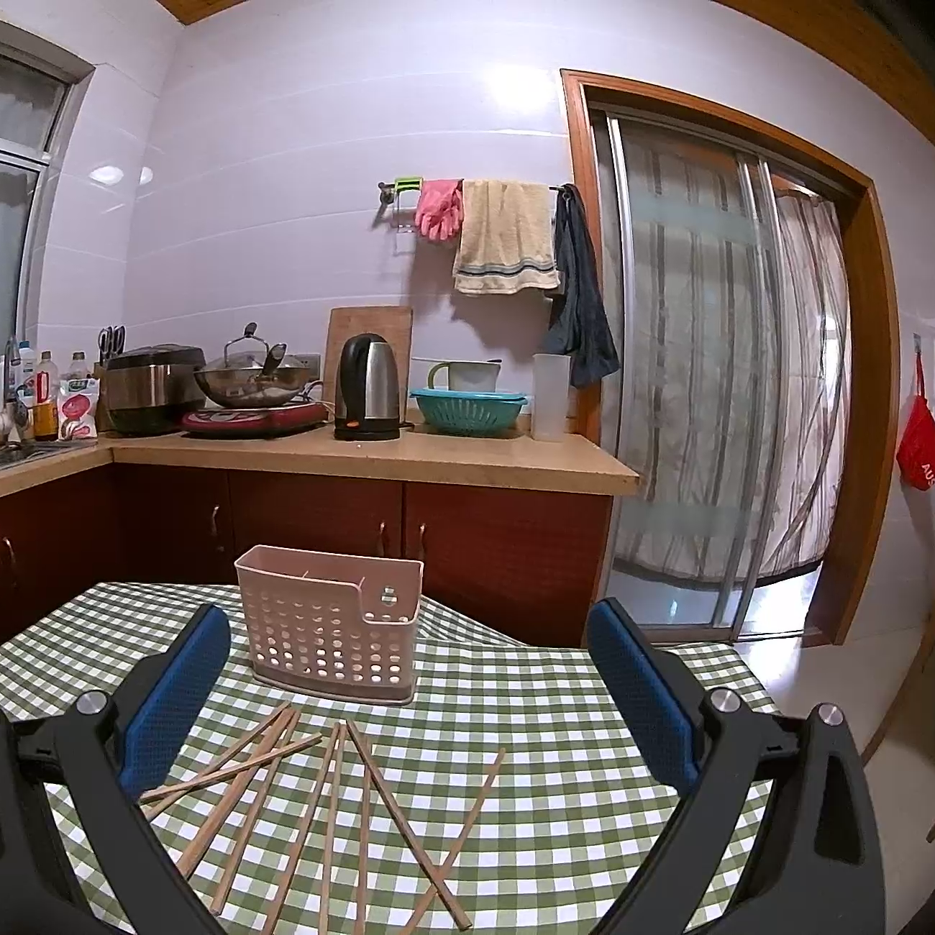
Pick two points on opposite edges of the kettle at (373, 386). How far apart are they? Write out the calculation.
Actual size ≈ 13.6 cm
Edges: (336, 386), (398, 386)
Size in the image = 398 − 336 = 62 px
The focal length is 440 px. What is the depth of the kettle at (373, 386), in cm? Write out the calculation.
Depth = focal length × actual size ÷ size in the image = 440 × 13.6 ÷ 62 = 96.5 cm
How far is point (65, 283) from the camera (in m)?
1.097
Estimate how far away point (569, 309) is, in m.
1.056
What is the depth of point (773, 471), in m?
1.181
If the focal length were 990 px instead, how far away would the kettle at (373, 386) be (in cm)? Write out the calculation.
Depth = focal length × actual size ÷ size in the image = 990 × 13.6 ÷ 62 = 217.2 cm
